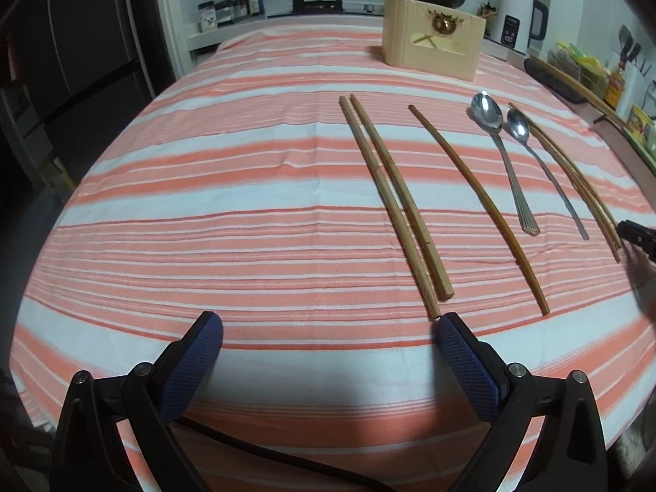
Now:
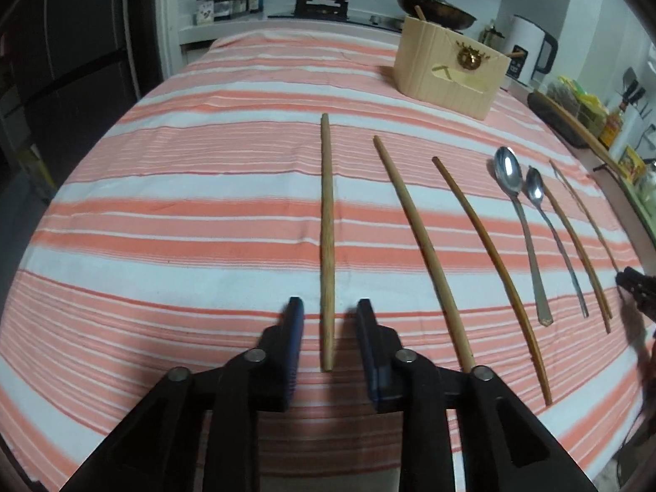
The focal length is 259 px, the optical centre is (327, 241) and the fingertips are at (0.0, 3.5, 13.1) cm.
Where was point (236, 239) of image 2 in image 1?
[230, 169]
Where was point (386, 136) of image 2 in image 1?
[365, 95]
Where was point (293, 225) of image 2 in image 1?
[276, 156]
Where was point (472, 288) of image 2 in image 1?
[441, 195]
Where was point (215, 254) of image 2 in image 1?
[213, 181]
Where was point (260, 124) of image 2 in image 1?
[257, 98]
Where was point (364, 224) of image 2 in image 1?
[336, 150]
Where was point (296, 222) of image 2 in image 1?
[278, 154]
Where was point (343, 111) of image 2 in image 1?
[330, 82]
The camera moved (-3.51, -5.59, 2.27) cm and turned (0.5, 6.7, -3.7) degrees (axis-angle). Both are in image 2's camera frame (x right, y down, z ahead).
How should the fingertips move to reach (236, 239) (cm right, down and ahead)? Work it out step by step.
Same point in image 1: (230, 169)
Lens distortion: too large to triangulate
Depth ≈ 14.6 cm
Right of the camera ≈ -5.4 cm
Down from the camera ≈ -0.1 cm
From the fingertips = (right, down, depth) − fingertips = (-5.4, -0.1, 14.6) − (0.0, 3.5, 13.1) = (-5.4, -3.6, 1.5) cm
Between the fingers? no
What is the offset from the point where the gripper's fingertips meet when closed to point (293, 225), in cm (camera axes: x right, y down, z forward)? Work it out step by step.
Same point in image 1: (276, 156)
Lens distortion: too large to triangulate
Depth ≈ 15.7 cm
Right of the camera = (x − centre x) × depth / focal length = (293 − 327) × 15.7 / 259 = -2.1 cm
Down from the camera = (y − centre y) × depth / focal length = (225 − 241) × 15.7 / 259 = -1.0 cm
From the fingertips = (right, down, depth) − fingertips = (-2.1, -1.0, 15.7) − (0.0, 3.5, 13.1) = (-2.1, -4.5, 2.6) cm
Between the fingers? no
